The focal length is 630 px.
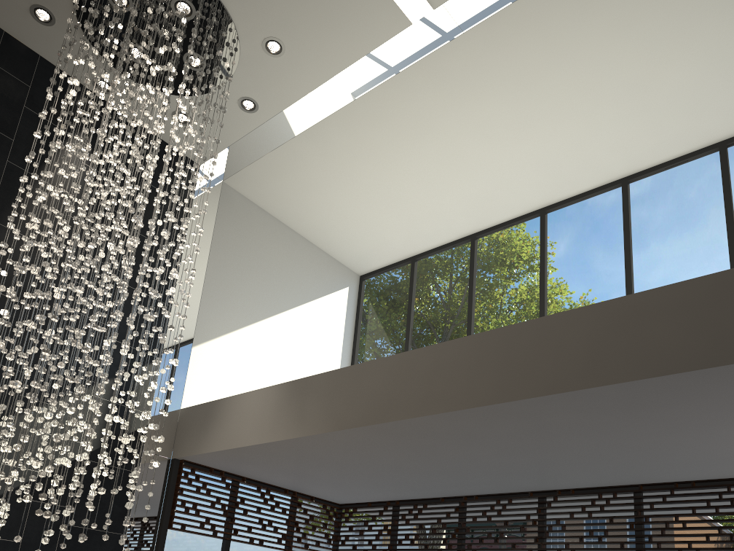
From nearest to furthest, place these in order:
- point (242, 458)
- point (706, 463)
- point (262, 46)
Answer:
point (706, 463), point (242, 458), point (262, 46)

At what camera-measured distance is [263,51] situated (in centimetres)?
581

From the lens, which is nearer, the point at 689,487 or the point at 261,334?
the point at 689,487

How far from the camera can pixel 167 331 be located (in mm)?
6123

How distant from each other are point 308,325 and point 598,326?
465 cm

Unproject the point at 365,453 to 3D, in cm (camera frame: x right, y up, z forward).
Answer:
(-1, -142, 492)

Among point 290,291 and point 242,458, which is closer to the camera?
point 242,458

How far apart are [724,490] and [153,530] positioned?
15.8ft

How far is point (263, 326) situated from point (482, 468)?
3.15 m

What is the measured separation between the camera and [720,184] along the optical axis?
235 inches

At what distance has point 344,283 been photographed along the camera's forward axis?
843 centimetres

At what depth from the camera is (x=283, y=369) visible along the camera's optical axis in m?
7.15

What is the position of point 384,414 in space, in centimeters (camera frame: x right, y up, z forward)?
(12, -93, 420)

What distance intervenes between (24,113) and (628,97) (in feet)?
16.8

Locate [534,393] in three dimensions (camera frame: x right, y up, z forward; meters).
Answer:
(0.96, -0.66, 3.53)

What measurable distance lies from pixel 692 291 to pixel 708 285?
78 mm

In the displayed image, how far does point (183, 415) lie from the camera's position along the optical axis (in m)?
5.87

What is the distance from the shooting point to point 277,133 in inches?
260

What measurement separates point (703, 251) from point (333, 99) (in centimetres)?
355

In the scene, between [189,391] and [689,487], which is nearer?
[689,487]

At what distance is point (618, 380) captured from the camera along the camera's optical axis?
3252 mm

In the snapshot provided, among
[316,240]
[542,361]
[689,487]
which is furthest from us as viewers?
[316,240]

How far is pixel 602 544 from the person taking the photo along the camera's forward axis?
497 cm
